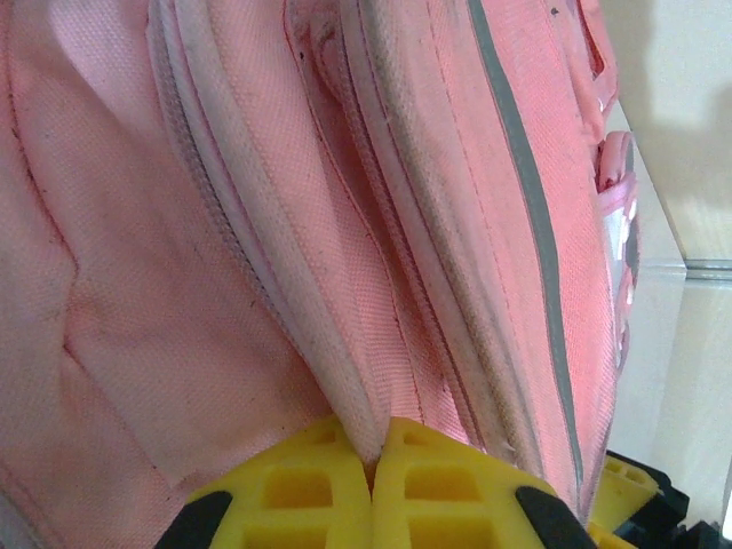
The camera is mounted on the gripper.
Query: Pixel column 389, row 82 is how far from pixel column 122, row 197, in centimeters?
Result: 5.7
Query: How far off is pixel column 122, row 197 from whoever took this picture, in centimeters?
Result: 8.9
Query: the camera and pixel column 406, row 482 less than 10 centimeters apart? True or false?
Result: True.
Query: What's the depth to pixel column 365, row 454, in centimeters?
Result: 7.3
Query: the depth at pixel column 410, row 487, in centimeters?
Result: 7.0
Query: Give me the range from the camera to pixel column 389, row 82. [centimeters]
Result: 8.2
